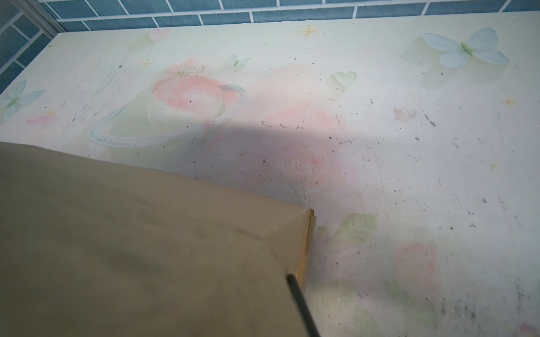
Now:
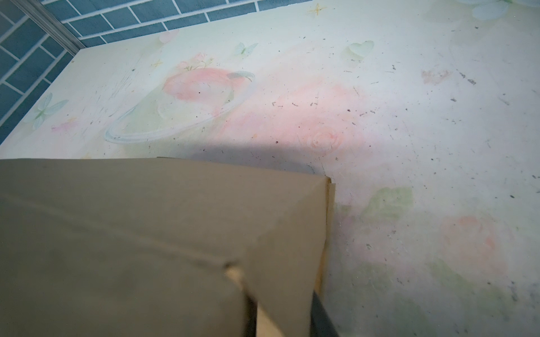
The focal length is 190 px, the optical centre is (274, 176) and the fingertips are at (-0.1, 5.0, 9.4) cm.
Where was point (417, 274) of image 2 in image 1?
[374, 289]
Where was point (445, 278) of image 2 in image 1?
[395, 293]
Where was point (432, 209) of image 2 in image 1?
[390, 235]
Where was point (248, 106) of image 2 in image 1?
[238, 122]
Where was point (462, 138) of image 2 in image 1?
[420, 174]
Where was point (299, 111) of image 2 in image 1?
[286, 133]
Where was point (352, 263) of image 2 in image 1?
[323, 278]
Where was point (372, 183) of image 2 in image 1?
[345, 208]
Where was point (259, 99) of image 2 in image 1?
[249, 116]
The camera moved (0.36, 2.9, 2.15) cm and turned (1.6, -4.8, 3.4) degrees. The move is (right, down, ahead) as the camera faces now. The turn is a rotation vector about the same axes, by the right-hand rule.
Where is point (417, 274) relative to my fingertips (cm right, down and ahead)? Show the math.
In image 1: (374, 289)
Lens distortion: small, but non-square pixels can throw off triangulation
Depth by eye ≈ 15.3 cm
Right of the camera ≈ 11.5 cm
Down from the camera ≈ 7.4 cm
Offset = (right, down, depth) − fingertips = (11.5, 7.4, 15.3) − (-0.1, 5.0, 9.4) = (11.6, 2.4, 5.9) cm
Is that point where the fingertips would close? no
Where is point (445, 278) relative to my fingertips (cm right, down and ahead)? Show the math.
In image 1: (395, 293)
Lens distortion: small, but non-square pixels can throw off triangulation
Depth by eye ≈ 14.8 cm
Right of the camera ≈ 13.3 cm
Down from the camera ≈ 7.4 cm
Offset = (right, down, depth) − fingertips = (13.3, 7.4, 14.8) − (-0.1, 5.0, 9.4) = (13.4, 2.4, 5.4) cm
Is that point where the fingertips would close? no
